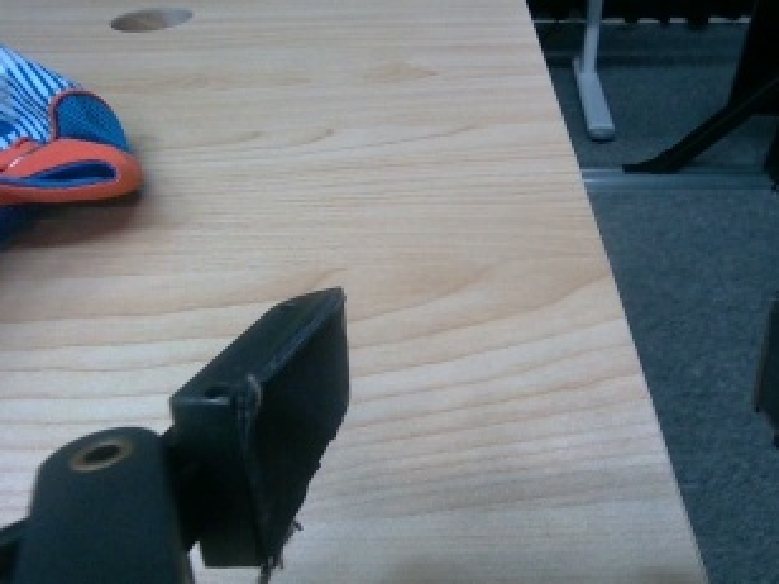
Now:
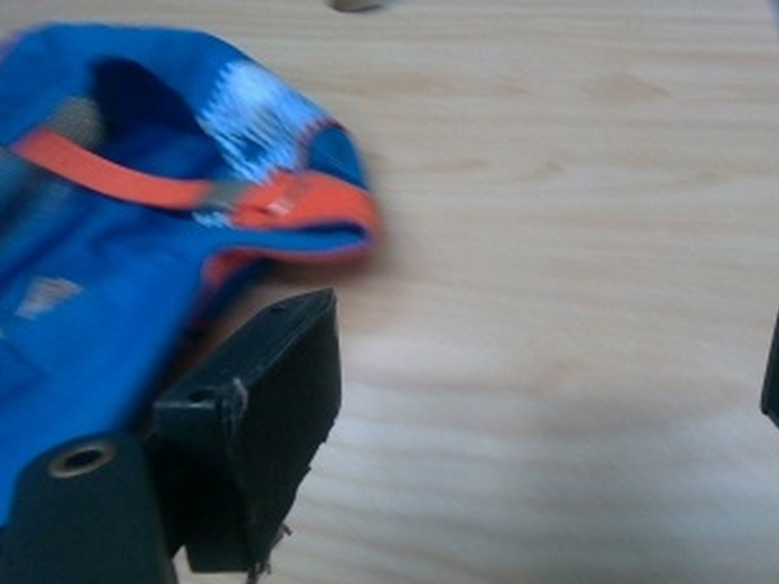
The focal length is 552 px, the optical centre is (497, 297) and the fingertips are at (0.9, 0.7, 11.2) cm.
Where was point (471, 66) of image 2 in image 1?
[255, 66]
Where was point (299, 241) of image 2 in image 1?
[39, 186]
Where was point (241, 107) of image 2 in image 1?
out of view
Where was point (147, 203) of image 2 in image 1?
out of view
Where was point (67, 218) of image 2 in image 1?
out of view
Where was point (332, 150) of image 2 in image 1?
[85, 116]
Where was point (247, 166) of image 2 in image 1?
out of view
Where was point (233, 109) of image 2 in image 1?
out of view
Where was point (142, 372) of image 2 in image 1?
out of view
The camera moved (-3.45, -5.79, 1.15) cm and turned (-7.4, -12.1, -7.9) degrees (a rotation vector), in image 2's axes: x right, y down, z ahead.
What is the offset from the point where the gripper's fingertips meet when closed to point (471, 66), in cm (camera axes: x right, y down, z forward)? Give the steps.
In image 1: (255, 66)
Lens distortion: small
Corrected for the turn = (255, 66) rotated by (7.4, 12.1, 7.9) degrees = (411, -29)
Shift in y = -29 - 66 = -95 px
Pixels from centre = -29 - 297 = -326 px
Depth = (focal length * move down - pixels from centre * move ahead) / shift = (552 * (-5.79) - (-326) * 1.15) / (-95) = (-3196.08 - (-374.9)) / (-95) = -2821.18 / (-95) = 29.7 cm
Right of the camera = (x - centre x) * depth / focal length = (471 - 497) * 29.7 / 552 = -1.4 cm
Down from the camera = (y - centre y) * depth / focal length = (66 - 297) * 29.7 / 552 = -12.4 cm
From the fingertips = (right, down, depth) - fingertips = (-1.4, -12.4, 29.7) - (0.9, 0.7, 11.2) = (-2.3, -13.1, 18.5) cm
Between the fingers? no
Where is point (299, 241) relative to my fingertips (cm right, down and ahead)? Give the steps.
In image 1: (39, 186)
Lens distortion: small
Corrected for the turn = (39, 186) rotated by (7.4, 12.1, 7.9) degrees = (217, 80)
Shift in y = 80 - 241 = -161 px
Pixels from centre = 80 - 297 = -217 px
Depth = (focal length * move down - pixels from centre * move ahead) / shift = (552 * (-5.79) - (-217) * 1.15) / (-161) = (-3196.08 - (-249.55)) / (-161) = -2946.53 / (-161) = 18.3 cm
Right of the camera = (x - centre x) * depth / focal length = (299 - 497) * 18.3 / 552 = -6.6 cm
Down from the camera = (y - centre y) * depth / focal length = (241 - 297) * 18.3 / 552 = -1.9 cm
From the fingertips = (right, down, depth) - fingertips = (-6.6, -1.9, 18.3) - (0.9, 0.7, 11.2) = (-7.5, -2.6, 7.1) cm
Between the fingers? no
